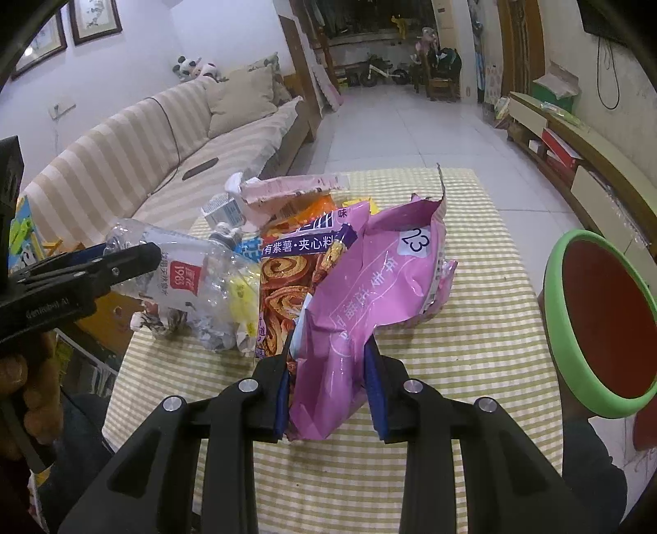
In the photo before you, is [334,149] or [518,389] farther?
[334,149]

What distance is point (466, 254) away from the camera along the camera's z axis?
0.268m

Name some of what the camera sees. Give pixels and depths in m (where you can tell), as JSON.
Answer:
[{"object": "pink snack bag", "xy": [370, 296], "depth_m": 0.120}, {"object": "green-rimmed red bin", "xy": [554, 312]}]

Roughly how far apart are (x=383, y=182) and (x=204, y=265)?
1.073 feet

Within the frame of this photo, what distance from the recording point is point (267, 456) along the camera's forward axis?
176 mm

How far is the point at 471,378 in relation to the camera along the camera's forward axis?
183 mm

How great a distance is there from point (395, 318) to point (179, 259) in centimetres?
13.6

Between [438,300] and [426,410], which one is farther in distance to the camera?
[438,300]

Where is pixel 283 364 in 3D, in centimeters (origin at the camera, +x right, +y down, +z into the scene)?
(-1.7, 3.2, 8.8)

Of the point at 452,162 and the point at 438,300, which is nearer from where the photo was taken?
the point at 438,300

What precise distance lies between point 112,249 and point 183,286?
0.204ft

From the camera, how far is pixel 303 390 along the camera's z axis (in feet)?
0.324

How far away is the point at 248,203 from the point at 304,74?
85.10 inches

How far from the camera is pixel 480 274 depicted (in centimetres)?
24.8

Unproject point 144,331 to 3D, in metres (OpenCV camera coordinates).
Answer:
(-0.273, 0.080, 0.293)

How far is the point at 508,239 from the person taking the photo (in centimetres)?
26.7

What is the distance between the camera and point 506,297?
0.223 m

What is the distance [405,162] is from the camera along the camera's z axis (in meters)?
1.313
